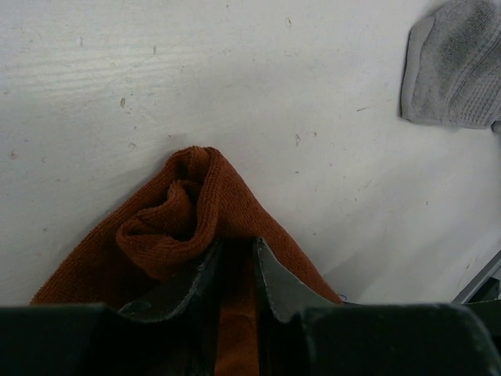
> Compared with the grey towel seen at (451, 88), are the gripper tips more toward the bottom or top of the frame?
bottom
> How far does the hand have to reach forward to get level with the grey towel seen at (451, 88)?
158 mm
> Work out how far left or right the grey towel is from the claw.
right 178 mm
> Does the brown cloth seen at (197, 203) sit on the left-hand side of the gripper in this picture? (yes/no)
yes
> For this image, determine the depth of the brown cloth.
129 mm
